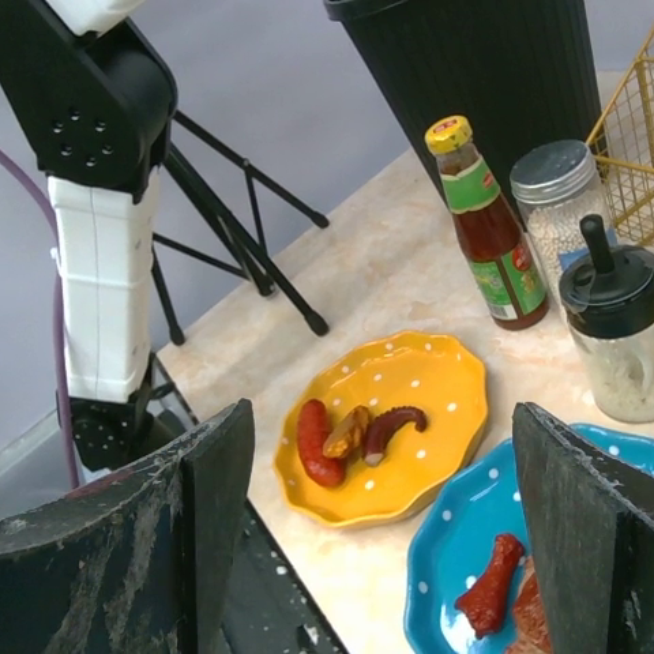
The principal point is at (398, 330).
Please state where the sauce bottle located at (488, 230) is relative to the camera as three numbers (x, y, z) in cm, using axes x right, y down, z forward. (7.0, -7.8, 45.8)
